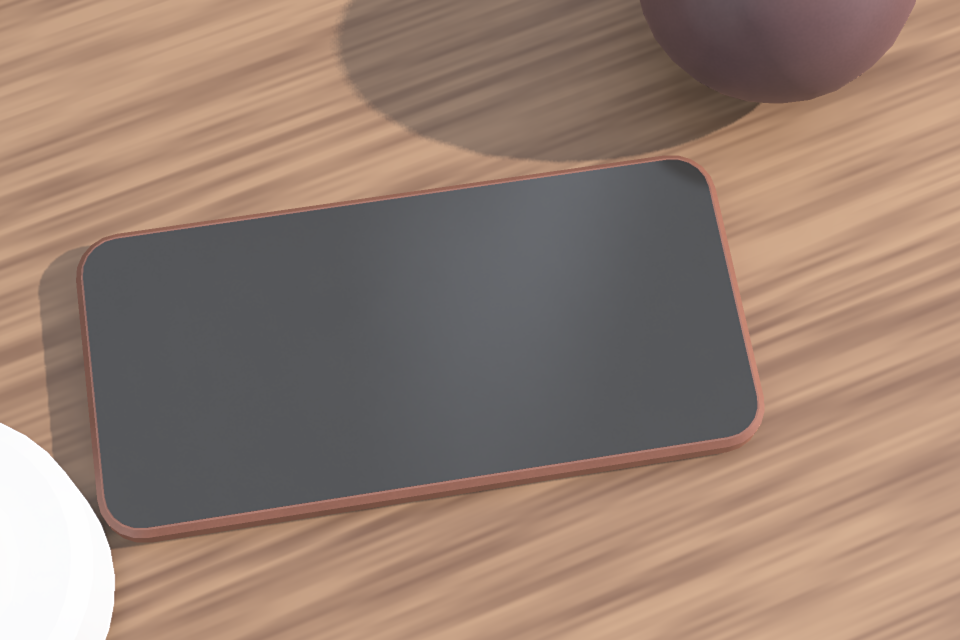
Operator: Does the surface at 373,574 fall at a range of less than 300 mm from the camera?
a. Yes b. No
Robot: b.
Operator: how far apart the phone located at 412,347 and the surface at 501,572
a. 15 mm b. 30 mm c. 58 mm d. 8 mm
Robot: c.
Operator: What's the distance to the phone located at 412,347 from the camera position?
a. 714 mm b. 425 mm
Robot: b.
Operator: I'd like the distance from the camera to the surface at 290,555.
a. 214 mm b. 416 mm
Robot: b.
